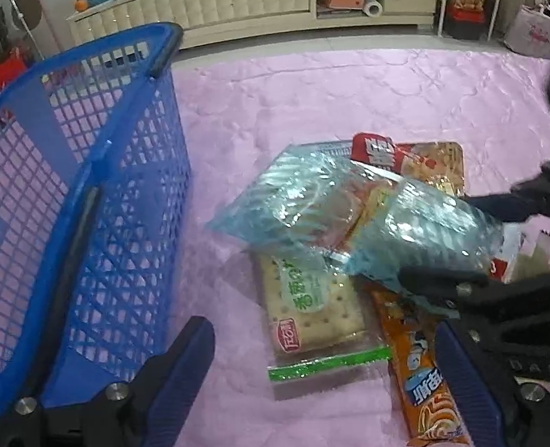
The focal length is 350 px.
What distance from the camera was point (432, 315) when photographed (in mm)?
167

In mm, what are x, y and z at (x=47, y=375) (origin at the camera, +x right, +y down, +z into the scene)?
(-62, 39, 72)

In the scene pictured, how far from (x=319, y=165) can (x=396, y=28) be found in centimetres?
157.7

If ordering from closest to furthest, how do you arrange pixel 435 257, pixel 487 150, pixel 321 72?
pixel 435 257
pixel 487 150
pixel 321 72

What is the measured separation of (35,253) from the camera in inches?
9.52

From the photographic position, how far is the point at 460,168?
23.2cm

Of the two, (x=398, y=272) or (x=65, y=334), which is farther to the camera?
(x=398, y=272)

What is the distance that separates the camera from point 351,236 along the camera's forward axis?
0.19 m

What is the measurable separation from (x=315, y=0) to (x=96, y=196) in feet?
4.95

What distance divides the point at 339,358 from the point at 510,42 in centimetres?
179.0

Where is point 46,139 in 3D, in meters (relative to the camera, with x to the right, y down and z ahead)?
(-0.207, -0.074, 0.256)

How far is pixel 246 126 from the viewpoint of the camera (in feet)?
1.05

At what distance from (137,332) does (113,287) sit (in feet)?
0.11

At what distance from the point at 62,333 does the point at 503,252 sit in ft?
0.77

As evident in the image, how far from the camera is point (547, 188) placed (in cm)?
13.7

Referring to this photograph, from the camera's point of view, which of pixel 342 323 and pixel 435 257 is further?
pixel 342 323

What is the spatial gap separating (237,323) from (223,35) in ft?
4.81

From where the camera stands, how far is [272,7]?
4.200ft

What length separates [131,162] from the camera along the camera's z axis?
0.15 m

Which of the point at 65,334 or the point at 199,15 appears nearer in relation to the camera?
the point at 65,334

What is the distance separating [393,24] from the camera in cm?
142.1

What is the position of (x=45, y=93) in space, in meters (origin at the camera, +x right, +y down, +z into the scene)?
(-0.202, -0.110, 0.237)

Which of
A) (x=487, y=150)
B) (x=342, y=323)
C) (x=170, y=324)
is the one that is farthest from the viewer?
(x=487, y=150)
